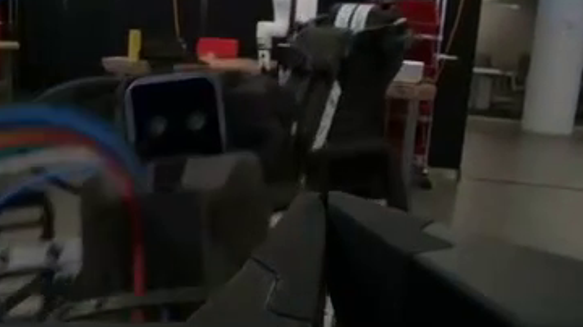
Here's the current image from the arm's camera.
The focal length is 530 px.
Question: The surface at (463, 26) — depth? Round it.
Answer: 428 centimeters

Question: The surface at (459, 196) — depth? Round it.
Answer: 398 centimeters

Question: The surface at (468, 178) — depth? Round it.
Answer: 442 centimeters

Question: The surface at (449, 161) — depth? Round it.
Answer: 443 centimeters

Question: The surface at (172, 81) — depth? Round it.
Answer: 25 centimeters

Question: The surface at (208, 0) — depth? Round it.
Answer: 456 centimeters

